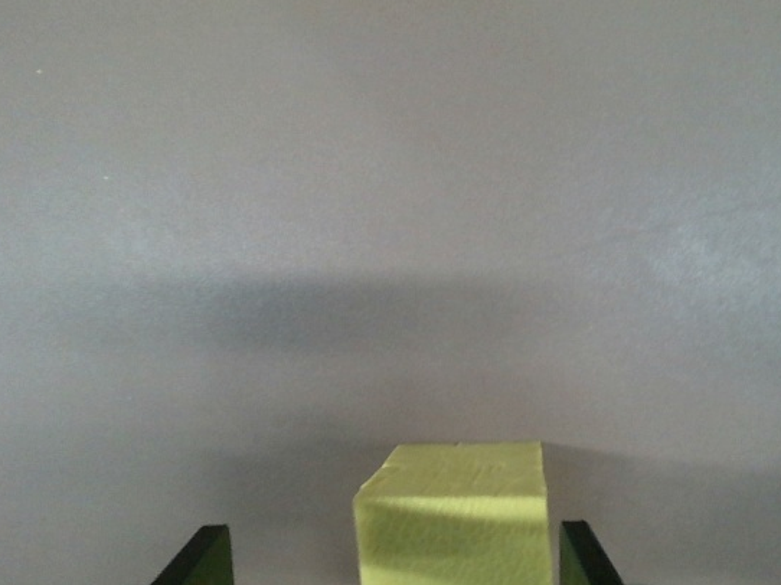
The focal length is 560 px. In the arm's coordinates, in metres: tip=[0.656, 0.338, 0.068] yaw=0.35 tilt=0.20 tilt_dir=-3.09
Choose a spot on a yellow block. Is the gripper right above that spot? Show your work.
Yellow block: pixel (451, 520)
Spot straight below the gripper: (403, 517)
Offset right in the picture ≈ 0.015 m
Offset up in the picture ≈ 0.001 m
Picture right, in the arm's axes = (cos(yaw), sin(yaw)) = (cos(0.35), sin(0.35)) = (0.939, 0.343)
Picture up, in the arm's axes = (-sin(yaw), cos(yaw)) = (-0.343, 0.939)
Move = offset right * picture right + offset up * picture up = 0.015 * (0.939, 0.343) + 0.001 * (-0.343, 0.939) = (0.014, 0.006) m
Goal = tip + move = (0.656, 0.338) + (0.014, 0.006) = (0.670, 0.344) m
Distance to move = sqrt(0.014^2 + 0.006^2) = 0.015 m
Lined up (within 0.02 m)? 0.015 < 0.02, so yes
